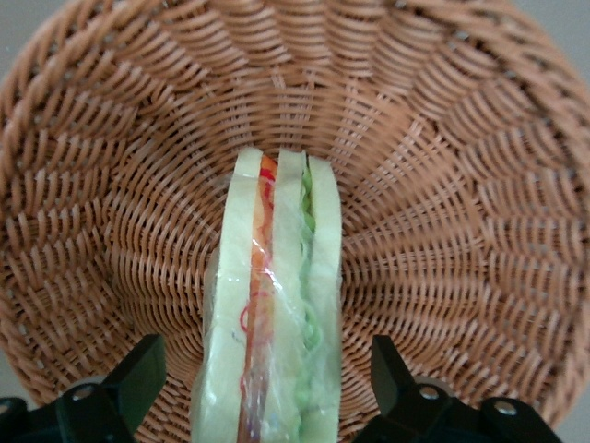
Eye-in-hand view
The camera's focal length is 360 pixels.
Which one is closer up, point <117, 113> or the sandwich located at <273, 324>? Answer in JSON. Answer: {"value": "sandwich located at <273, 324>"}
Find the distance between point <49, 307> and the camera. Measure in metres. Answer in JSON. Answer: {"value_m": 0.191}
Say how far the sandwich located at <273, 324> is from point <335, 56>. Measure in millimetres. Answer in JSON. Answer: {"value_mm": 118}
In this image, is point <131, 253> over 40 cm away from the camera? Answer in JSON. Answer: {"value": false}
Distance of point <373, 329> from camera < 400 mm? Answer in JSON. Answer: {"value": true}
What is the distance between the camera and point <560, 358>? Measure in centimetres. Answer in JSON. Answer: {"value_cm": 16.4}
